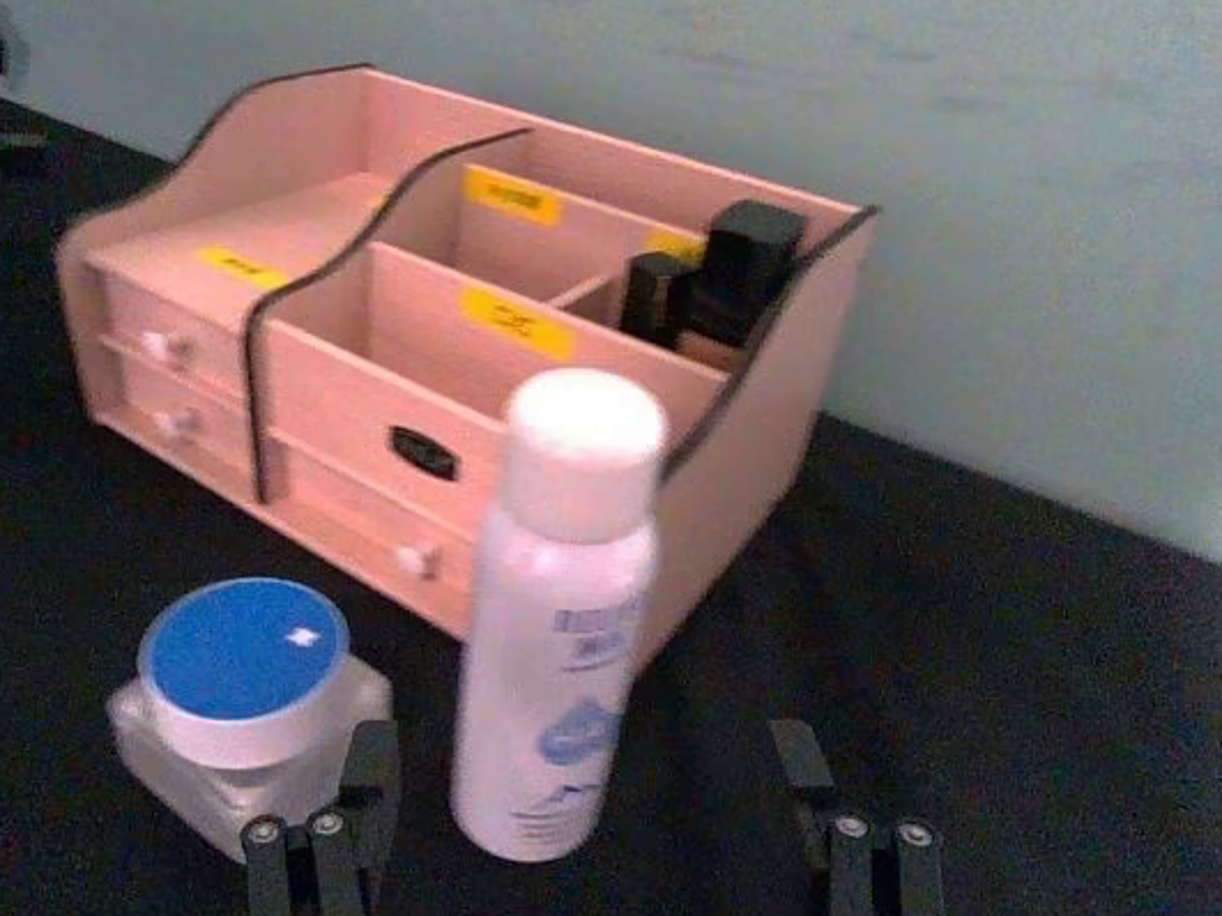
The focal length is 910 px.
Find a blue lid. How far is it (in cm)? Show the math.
Location: (240, 647)
Opposite edges: (143, 649), (346, 649)
Apparent size = 346 − 143 = 203 px
Real size ≈ 5.4 cm
Distance = focal length × real size ÷ apparent size = 910 × 5.4 ÷ 203 = 24.2 cm
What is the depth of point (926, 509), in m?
0.433
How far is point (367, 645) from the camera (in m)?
0.329
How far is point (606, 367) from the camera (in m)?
0.322
